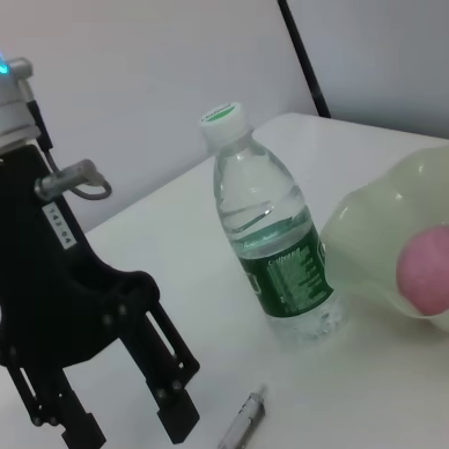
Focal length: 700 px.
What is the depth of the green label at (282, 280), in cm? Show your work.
Real size ≈ 5.2 cm
Edge pixels: (255, 293), (323, 263)
Apparent size = √((323 - 255)² + (293 - 263)²) = 74 px
Depth = focal length · real size / apparent size = 700 · 5.2 / 74 = 49.2 cm
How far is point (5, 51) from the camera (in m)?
0.781
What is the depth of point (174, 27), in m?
0.844
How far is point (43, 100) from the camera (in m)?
0.815
